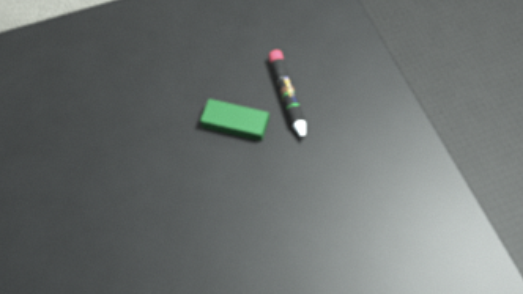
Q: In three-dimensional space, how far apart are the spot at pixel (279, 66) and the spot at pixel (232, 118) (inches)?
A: 4.0
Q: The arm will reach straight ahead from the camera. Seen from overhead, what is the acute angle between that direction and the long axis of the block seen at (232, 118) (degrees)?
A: 70
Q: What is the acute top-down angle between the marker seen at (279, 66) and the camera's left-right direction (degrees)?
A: 75
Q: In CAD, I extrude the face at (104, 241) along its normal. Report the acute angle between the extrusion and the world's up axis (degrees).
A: 0
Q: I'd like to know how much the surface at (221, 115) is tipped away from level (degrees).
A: 1
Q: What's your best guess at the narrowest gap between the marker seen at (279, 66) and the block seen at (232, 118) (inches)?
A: 1.0
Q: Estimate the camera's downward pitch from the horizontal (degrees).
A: 63
